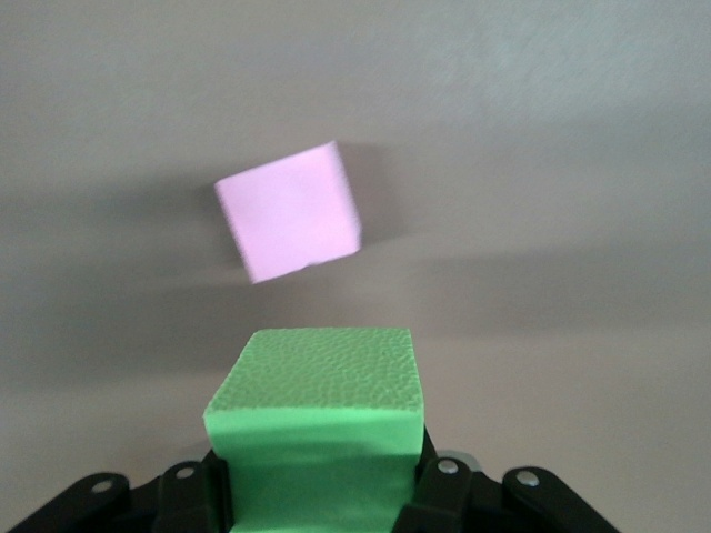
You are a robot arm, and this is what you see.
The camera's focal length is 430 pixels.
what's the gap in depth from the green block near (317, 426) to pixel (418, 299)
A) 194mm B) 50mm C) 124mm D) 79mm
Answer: A) 194mm
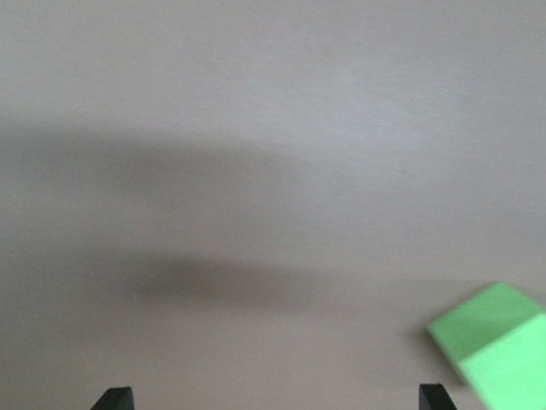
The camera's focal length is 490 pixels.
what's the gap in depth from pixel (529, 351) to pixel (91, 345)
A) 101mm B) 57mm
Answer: B) 57mm
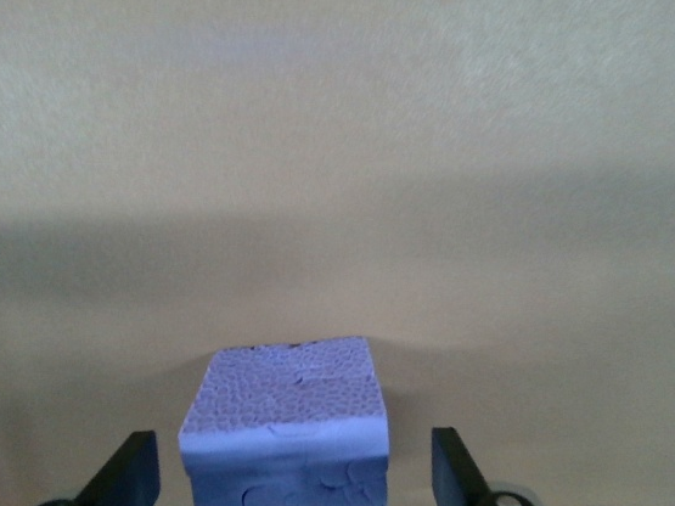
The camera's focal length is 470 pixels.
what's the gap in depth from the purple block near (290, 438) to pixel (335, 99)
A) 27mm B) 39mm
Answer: B) 39mm
